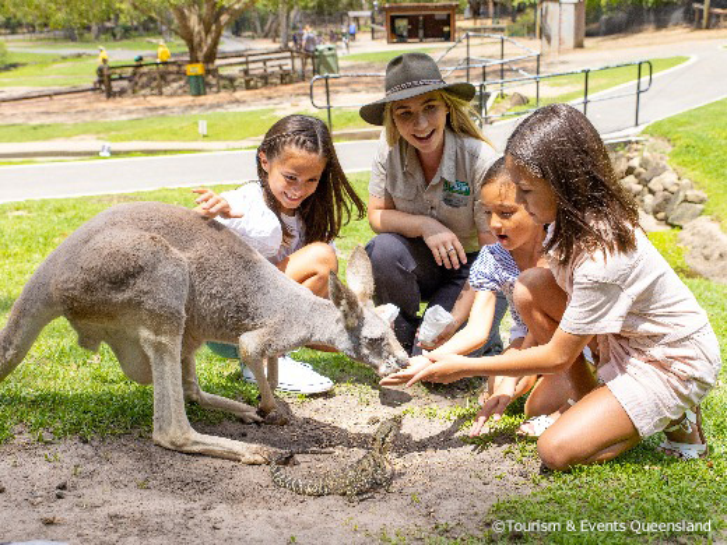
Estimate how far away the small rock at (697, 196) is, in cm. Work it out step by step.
Edges: (684, 194), (707, 198)
Real size ~ 23.7 cm
Apparent size = sqrt((707 - 684)**2 + (198 - 194)**2) = 23 px
Focal length ~ 830 px
Depth = focal length * real size / apparent size = 830 * 23.7 / 23 = 855.3 cm
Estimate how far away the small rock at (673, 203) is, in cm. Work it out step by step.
Edges: (685, 191), (665, 212)
Real size ~ 31.3 cm
Apparent size = sqrt((685 - 665)**2 + (212 - 191)**2) = 29 px
Depth = focal length * real size / apparent size = 830 * 31.3 / 29 = 895.8 cm
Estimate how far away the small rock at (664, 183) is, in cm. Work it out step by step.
Edges: (649, 182), (680, 182)
Real size ~ 34.0 cm
Apparent size = 680 - 649 = 31 px
Depth = focal length * real size / apparent size = 830 * 34.0 / 31 = 910.3 cm
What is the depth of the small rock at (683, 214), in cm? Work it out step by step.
Edges: (669, 224), (703, 204)
Real size ~ 40.9 cm
Apparent size = sqrt((703 - 669)**2 + (224 - 204)**2) = 39 px
Depth = focal length * real size / apparent size = 830 * 40.9 / 39 = 870.4 cm
